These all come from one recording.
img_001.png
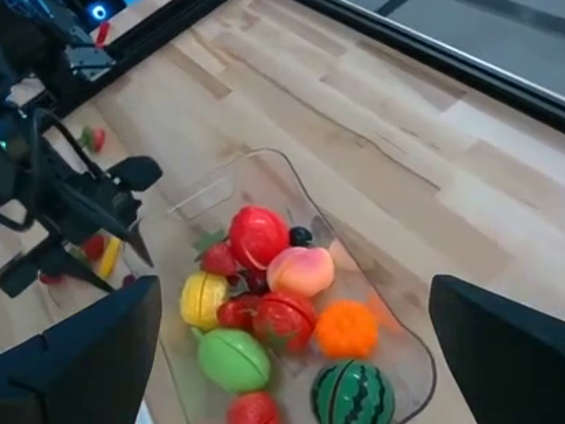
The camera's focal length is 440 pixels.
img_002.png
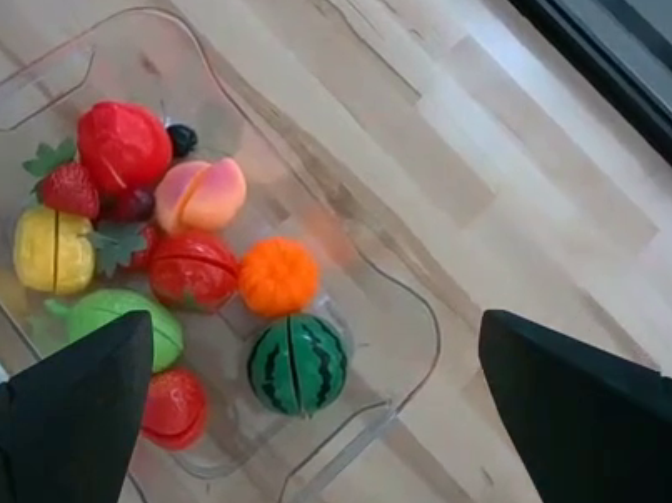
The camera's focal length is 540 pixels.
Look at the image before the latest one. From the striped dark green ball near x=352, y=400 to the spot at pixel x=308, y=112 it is 0.364 metres.
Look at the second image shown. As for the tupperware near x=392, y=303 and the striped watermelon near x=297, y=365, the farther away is the tupperware.
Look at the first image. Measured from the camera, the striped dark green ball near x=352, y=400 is 0.312 metres away.
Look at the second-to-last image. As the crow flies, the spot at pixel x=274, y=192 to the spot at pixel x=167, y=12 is 0.458 metres.
